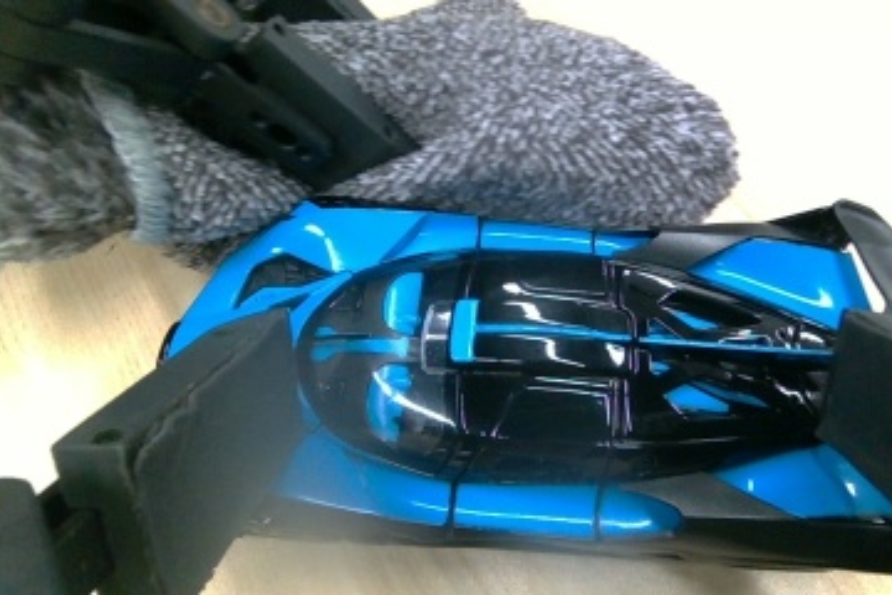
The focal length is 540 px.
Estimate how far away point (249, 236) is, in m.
0.116
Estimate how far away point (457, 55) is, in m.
0.112
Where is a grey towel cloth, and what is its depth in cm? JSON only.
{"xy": [566, 137], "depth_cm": 10.8}
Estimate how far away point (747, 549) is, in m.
0.085
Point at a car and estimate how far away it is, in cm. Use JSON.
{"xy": [563, 378], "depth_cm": 8.9}
